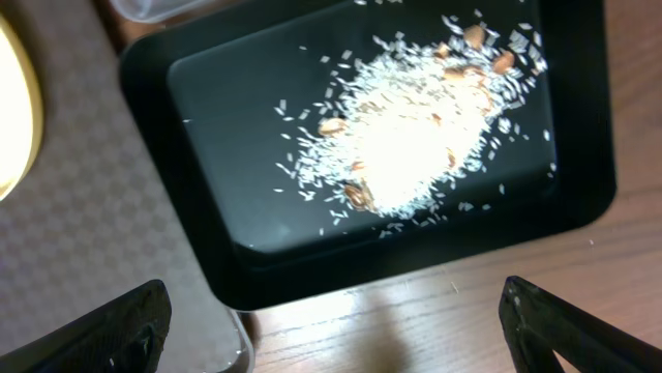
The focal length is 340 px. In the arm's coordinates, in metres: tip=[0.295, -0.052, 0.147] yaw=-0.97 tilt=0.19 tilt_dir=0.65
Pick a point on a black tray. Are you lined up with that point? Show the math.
Black tray: pixel (210, 72)
Where the gripper would land: (330, 180)
Gap right in the image ~ -0.083 m
Gap up in the image ~ 0.077 m
Image right, in the arm's axes = (cos(yaw), sin(yaw)) = (cos(-0.97), sin(-0.97)) = (0.565, -0.825)
Image up, in the arm's axes = (-sin(yaw), cos(yaw)) = (0.825, 0.565)
Move = gap right * image right + gap up * image up = -0.083 * (0.565, -0.825) + 0.077 * (0.825, 0.565) = (0.017, 0.112) m
Goal = tip + move = (0.295, -0.052) + (0.017, 0.112) = (0.312, 0.060) m
Distance to move = sqrt(0.017**2 + 0.112**2) = 0.113 m
Lined up (within 0.02 m)? 0.113 >= 0.02, so no
